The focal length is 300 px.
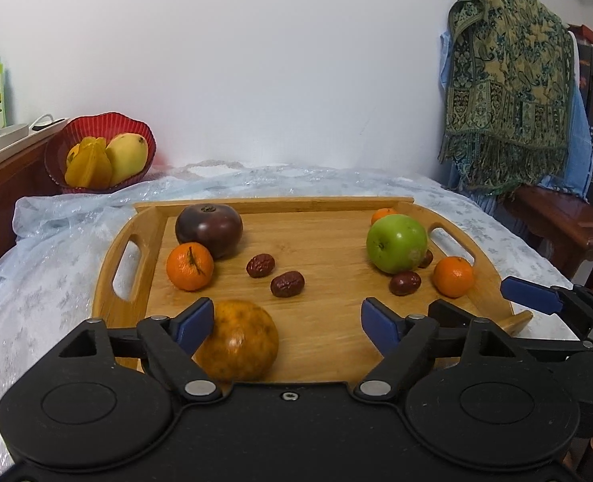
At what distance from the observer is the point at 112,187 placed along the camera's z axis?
40.6cm

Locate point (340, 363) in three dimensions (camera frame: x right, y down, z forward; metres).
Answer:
(0.032, 0.087, 0.199)

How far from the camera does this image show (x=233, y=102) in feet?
1.912

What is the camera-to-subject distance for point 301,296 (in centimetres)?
25.4

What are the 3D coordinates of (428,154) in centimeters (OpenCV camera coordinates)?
(37.0, -23.7, 75.0)

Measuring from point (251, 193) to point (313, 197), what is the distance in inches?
4.26

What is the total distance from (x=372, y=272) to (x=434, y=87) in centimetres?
62.6

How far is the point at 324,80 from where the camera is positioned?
59.6 cm

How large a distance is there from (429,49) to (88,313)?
844mm

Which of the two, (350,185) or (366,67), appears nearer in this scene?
(350,185)

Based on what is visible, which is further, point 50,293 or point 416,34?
point 416,34

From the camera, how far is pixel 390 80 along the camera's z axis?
62.1cm

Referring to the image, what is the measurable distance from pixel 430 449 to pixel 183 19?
2.273 ft

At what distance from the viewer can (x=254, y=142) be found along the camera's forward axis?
641 millimetres

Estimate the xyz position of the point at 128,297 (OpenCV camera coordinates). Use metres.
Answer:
(-0.139, 0.048, 0.217)

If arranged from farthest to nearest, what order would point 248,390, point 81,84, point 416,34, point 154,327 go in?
point 416,34 → point 81,84 → point 154,327 → point 248,390

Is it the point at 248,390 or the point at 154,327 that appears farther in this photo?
the point at 154,327

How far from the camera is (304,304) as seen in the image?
0.247m

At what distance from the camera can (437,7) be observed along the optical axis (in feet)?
1.707

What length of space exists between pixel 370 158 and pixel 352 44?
0.291 meters

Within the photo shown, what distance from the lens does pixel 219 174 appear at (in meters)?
0.493

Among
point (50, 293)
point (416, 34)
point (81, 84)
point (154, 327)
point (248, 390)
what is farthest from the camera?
point (416, 34)

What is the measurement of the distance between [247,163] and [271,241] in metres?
0.388
